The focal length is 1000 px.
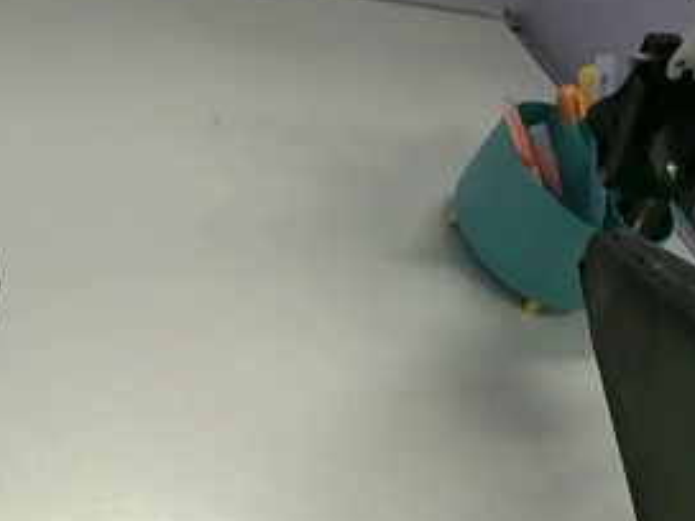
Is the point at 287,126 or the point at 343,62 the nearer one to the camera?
the point at 287,126

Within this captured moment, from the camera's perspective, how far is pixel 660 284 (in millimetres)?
122

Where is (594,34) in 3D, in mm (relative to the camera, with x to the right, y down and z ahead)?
(272, -250, 1088)

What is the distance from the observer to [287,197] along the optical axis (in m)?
0.695

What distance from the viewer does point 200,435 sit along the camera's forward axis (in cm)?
52.8

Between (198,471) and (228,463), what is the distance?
0.018 m

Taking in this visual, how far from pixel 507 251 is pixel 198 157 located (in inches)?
8.92

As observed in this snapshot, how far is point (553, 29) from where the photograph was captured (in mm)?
1134

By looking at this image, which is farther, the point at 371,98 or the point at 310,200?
the point at 371,98

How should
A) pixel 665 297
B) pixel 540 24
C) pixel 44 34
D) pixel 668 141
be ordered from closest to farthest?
pixel 665 297, pixel 668 141, pixel 44 34, pixel 540 24

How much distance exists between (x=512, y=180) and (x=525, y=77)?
14.01 inches

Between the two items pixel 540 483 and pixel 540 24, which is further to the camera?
pixel 540 24

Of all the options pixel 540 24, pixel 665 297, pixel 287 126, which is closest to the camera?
pixel 665 297

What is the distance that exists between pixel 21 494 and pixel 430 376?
273 mm

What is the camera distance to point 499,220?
0.712m

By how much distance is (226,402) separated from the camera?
55.1 centimetres

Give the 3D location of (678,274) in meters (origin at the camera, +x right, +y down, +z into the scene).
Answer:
(0.039, 0.001, 0.121)

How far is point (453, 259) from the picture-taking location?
0.741 meters

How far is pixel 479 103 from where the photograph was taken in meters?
0.931

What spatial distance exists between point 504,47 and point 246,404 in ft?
2.043

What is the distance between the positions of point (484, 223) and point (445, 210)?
2.47 inches

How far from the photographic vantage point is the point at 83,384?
0.512 metres

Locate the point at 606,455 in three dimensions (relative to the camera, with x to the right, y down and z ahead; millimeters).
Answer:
(170, 126, 677)
